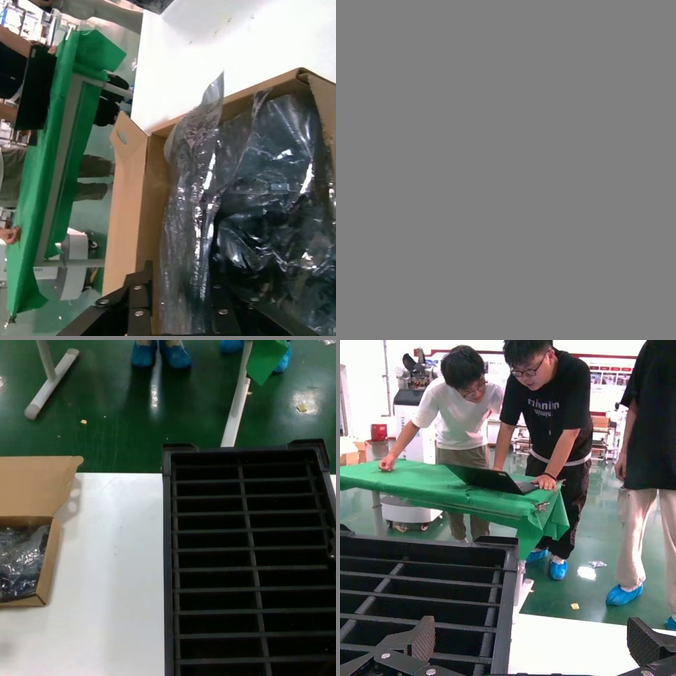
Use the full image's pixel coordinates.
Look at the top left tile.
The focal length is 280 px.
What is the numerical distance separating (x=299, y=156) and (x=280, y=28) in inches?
5.42

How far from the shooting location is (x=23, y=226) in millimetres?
1191

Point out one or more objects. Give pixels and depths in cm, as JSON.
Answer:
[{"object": "packaging", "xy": [259, 210], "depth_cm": 20.6}]

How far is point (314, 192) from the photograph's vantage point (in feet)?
0.577

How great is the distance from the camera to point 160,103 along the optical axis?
0.404m

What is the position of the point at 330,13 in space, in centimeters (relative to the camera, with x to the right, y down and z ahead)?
(12.4, -11.9, 21.4)

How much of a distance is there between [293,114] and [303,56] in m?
0.076

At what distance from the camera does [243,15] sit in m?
0.293

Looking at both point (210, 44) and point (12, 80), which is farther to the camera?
point (12, 80)

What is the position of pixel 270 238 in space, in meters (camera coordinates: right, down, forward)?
(0.073, 0.050, 0.197)

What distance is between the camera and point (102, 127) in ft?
8.843

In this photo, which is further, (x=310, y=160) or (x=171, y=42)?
(x=171, y=42)

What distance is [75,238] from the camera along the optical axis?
2255 millimetres

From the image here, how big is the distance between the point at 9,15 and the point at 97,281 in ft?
19.842

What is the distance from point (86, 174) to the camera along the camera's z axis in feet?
6.043

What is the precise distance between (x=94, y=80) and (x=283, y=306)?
1.406 metres

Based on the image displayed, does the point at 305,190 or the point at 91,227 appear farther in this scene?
the point at 91,227

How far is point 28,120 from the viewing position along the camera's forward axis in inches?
42.93
